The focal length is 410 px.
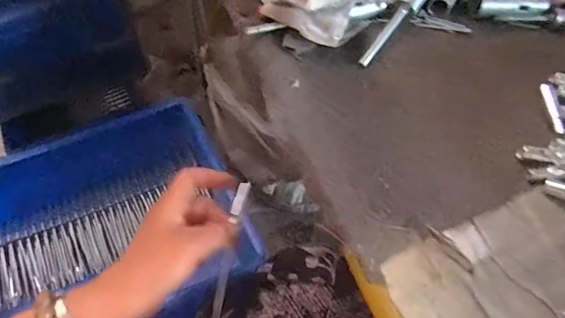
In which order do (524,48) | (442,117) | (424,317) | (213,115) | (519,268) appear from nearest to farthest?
(424,317)
(519,268)
(442,117)
(524,48)
(213,115)

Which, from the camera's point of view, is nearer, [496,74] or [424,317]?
[424,317]

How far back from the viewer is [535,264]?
1.053 ft

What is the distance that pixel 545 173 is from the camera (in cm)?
35.9

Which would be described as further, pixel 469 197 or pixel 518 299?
pixel 469 197

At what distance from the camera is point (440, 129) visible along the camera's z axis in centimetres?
38.3

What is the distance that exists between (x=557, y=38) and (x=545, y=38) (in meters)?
0.011

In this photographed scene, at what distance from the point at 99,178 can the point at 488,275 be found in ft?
1.741

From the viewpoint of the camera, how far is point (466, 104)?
39.6 cm

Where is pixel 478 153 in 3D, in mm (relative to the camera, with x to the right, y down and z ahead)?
(166, -3, 373)

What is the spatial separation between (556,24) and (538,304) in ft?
0.963

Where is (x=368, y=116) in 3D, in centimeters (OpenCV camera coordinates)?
(7.5, -3.7, 38.3)

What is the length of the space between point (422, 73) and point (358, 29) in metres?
0.074

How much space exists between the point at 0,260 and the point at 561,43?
738 millimetres

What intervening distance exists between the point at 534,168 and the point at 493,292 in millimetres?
120

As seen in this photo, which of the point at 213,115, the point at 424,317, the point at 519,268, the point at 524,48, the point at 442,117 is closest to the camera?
the point at 424,317

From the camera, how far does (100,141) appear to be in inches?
23.97

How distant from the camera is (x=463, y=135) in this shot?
381 mm

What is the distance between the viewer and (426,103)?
1.299 feet

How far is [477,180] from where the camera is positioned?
357 millimetres

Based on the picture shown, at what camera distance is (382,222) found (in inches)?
12.75

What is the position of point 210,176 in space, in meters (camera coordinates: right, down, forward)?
(-0.069, 0.017, 0.384)

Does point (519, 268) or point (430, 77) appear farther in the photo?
point (430, 77)
